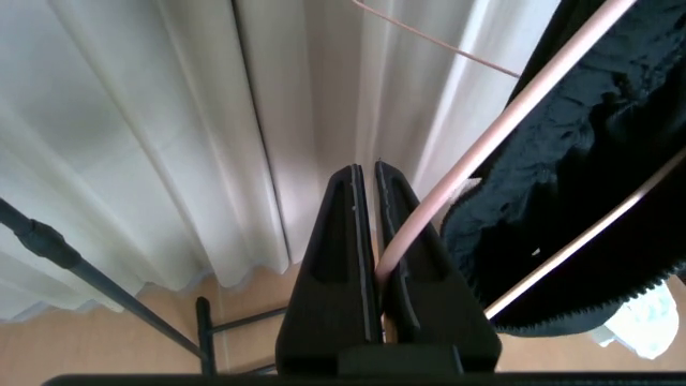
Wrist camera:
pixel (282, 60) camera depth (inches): 27.0
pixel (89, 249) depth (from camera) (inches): 38.9
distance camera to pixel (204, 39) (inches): 24.6
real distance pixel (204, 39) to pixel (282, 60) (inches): 5.7
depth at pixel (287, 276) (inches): 51.9
